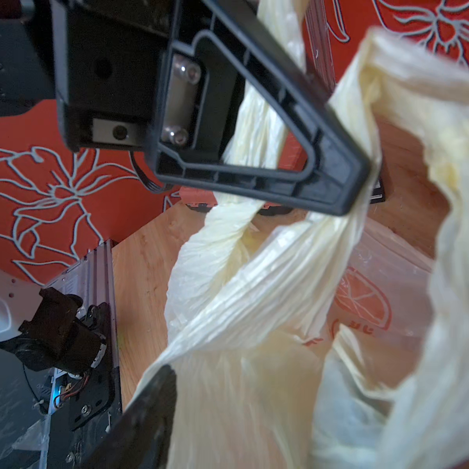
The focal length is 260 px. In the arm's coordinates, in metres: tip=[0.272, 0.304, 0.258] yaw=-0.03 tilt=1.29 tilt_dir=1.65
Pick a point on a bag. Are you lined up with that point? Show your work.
Bag: at (360, 403)
Spot straight below the gripper: below the picture
Gap right in the picture ≈ 0.033 m
Gap up in the picture ≈ -0.013 m, ignoring height (the point only appears above the landing spot because of the viewpoint)
Picture right, in the arm's axes = (cos(yaw), sin(yaw)) = (cos(-0.03), sin(-0.03)) = (1.000, -0.030)
Picture up, in the arm's axes = (-sin(yaw), cos(yaw)) = (0.030, 1.000)
Move = gap right · picture right + gap up · picture up = 0.033 · (1.000, -0.030) + (-0.013) · (0.030, 1.000) = (0.033, -0.014) m
Target = tip + move = (0.272, 0.304) + (0.033, -0.014) = (0.305, 0.290) m
Distance to move = √(0.033² + (-0.014)²) = 0.036 m
Lined up (within 0.02 m)? 0.036 ≥ 0.02, so no
